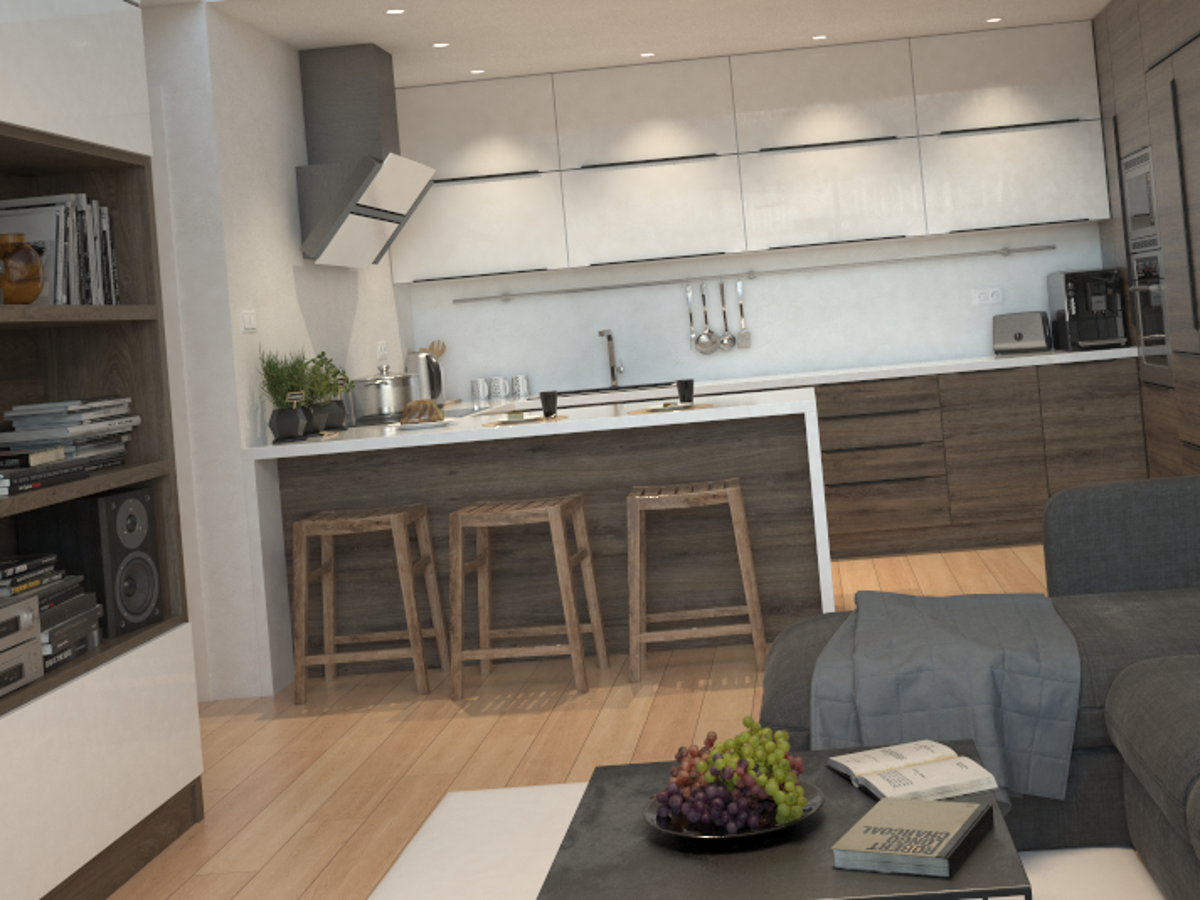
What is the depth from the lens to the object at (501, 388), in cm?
743.7
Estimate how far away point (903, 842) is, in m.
2.220
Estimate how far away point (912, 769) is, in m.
2.545
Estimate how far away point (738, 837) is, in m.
2.404
